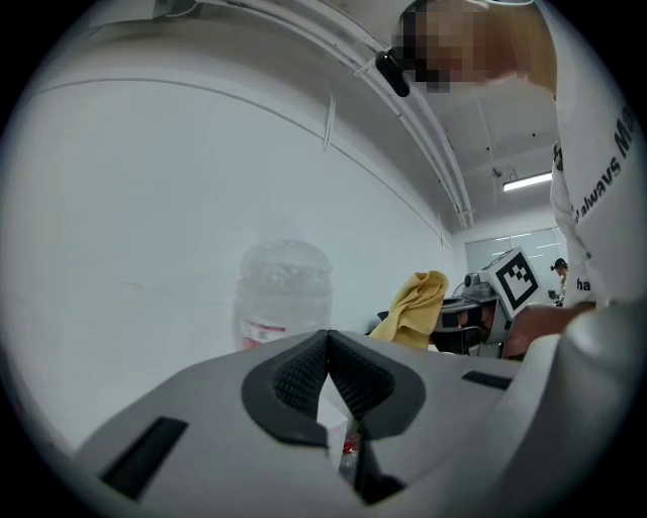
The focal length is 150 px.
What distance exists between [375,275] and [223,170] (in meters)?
0.92

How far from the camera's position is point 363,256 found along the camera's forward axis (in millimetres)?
846

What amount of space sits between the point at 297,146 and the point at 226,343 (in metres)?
0.90

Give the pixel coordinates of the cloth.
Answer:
[417, 305]

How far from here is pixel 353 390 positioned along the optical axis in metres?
0.08

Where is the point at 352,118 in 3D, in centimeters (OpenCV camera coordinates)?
(24.2, -119.3, 104.0)

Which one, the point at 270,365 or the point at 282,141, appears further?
the point at 282,141

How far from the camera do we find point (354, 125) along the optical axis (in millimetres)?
1036

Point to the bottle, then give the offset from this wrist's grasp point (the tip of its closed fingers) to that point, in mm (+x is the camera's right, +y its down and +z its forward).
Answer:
[285, 294], offset (-91, 28, 206)

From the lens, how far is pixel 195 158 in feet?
1.31

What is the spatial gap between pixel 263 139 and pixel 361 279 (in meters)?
0.85

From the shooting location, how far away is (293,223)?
0.61 m

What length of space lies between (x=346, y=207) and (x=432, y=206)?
79.76 inches

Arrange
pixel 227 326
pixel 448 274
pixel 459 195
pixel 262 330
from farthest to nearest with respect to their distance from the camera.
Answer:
pixel 448 274, pixel 459 195, pixel 227 326, pixel 262 330

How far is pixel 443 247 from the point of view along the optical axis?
216.9 cm

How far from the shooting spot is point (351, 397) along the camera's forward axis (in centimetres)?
7.7

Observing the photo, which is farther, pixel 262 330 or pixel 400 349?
pixel 262 330

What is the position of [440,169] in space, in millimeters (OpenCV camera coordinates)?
(1378, -1041, 1408)

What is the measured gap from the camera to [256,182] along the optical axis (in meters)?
0.54
